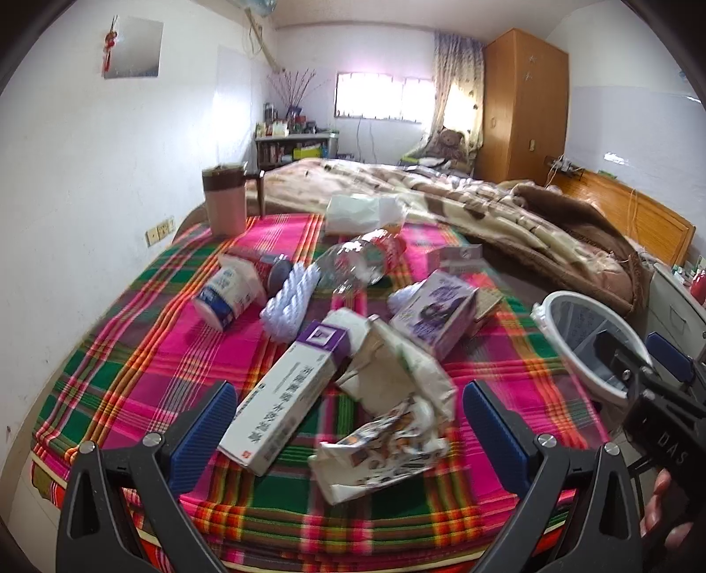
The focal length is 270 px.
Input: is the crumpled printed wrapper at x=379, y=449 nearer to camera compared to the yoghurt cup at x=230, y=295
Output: Yes.
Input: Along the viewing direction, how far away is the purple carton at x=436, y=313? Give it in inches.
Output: 8.9 in.
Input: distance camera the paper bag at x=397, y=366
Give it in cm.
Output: 17.5 cm.
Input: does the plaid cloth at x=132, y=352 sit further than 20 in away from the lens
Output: No.
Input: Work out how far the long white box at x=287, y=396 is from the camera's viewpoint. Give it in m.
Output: 0.171 m.
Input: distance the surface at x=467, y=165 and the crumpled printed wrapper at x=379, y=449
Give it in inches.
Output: 108.8 in.
